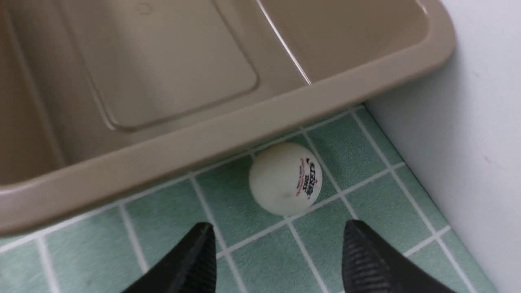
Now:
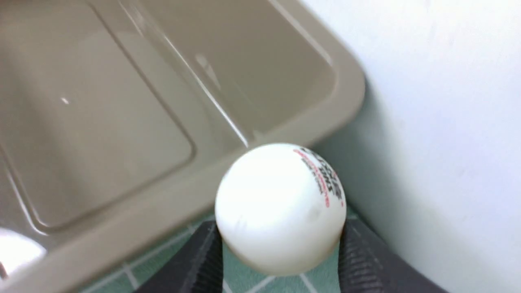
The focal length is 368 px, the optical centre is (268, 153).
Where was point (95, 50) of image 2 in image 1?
out of view
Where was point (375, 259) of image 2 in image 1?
on the gripper
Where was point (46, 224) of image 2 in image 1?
[119, 123]
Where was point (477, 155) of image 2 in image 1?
out of view
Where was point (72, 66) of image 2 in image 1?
out of view
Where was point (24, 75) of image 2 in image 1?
out of view
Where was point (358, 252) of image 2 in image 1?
on the gripper
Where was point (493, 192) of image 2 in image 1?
out of view
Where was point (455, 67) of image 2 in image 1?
out of view
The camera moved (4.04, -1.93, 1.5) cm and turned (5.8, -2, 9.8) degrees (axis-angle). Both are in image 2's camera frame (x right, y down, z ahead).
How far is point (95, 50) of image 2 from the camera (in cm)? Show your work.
In image 1: out of view, so can't triangulate
Depth ≈ 25.3 cm
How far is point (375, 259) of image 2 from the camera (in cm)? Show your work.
In image 1: it moves with the camera, so can't triangulate
Depth ≈ 8.8 cm
